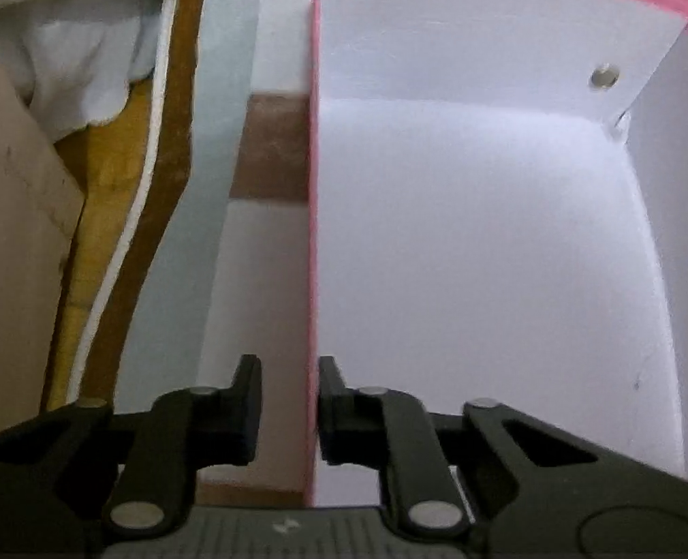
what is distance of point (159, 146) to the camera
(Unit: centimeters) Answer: I'd say 25.6 cm.
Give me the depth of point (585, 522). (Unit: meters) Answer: Estimated at 0.058 m.
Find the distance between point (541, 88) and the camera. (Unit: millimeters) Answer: Estimated at 256 mm.
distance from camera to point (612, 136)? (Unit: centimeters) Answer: Somewhere near 27.5 cm.
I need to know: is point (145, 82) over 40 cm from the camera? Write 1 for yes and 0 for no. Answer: 0
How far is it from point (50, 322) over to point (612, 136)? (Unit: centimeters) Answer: Estimated: 33.0 cm.
